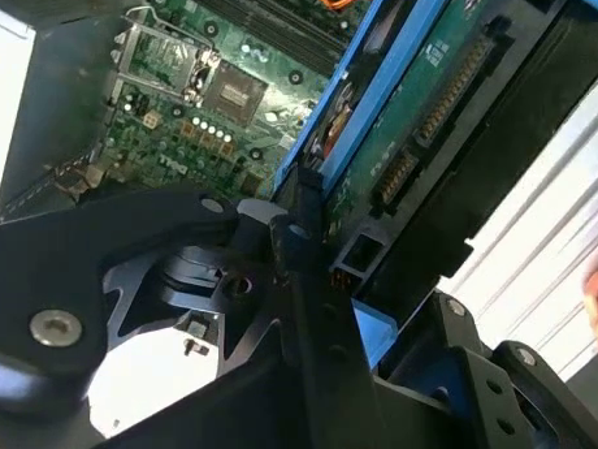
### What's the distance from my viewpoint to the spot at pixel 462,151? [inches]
Roughly 4.2 inches from the viewpoint.

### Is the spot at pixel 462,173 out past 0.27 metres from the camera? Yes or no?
No

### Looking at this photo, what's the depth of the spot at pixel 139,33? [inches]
15.7 inches, roughly.

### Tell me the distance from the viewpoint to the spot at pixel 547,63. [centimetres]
Its depth is about 9.8 centimetres.

